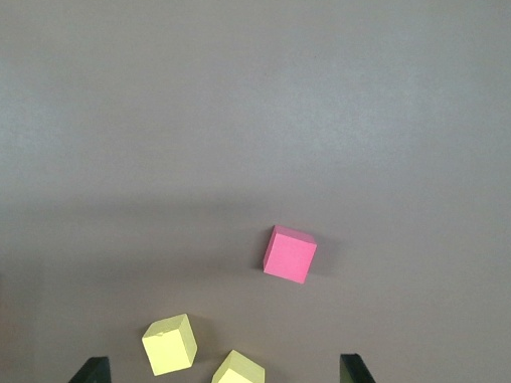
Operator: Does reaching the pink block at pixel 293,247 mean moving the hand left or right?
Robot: Right.
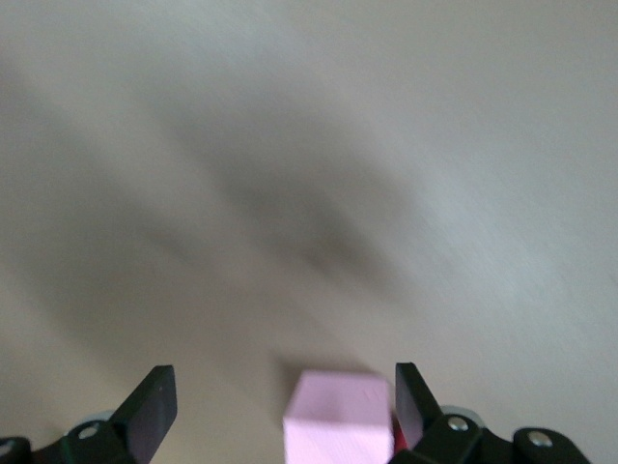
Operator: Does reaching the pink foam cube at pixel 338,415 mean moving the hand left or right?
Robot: Right.
